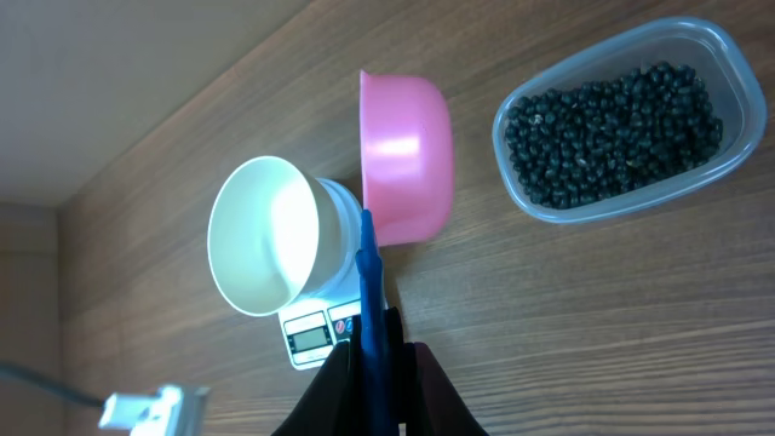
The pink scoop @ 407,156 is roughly 3 cm across.
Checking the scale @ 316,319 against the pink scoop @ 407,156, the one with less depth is the pink scoop.
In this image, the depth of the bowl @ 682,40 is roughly 27 cm.
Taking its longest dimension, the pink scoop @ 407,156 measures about 6 cm.
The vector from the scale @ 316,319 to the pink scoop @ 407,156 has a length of 36 cm.
